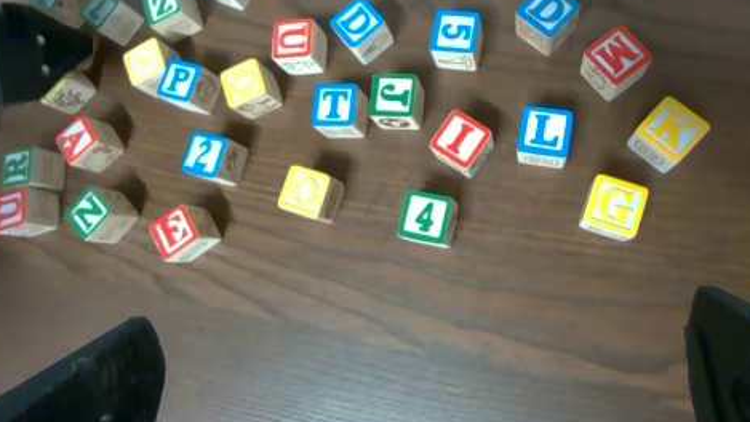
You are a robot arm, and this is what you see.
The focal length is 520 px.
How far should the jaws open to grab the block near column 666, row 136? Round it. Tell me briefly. I'd estimate 4 cm.
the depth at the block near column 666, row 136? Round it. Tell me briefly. Close to 30 cm.
